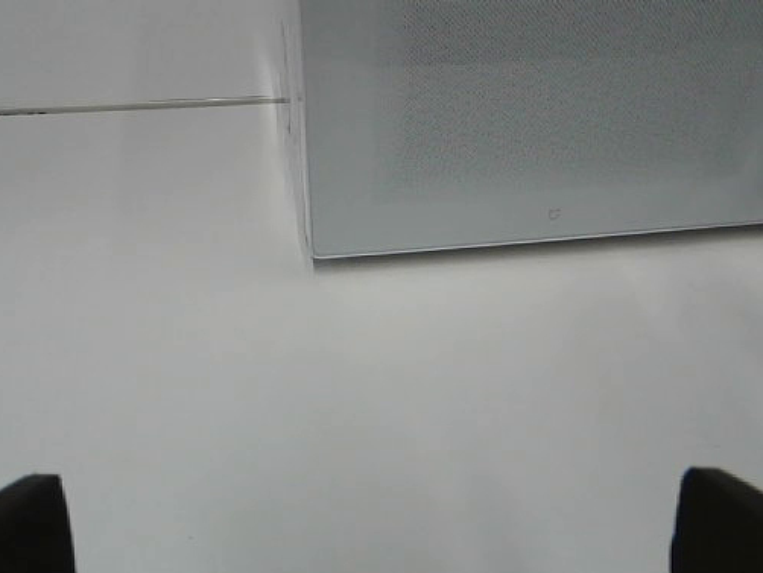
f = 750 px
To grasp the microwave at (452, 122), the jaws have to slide right.
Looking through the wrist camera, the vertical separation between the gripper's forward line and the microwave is 32 mm up.
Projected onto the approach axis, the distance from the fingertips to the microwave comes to 343 mm.
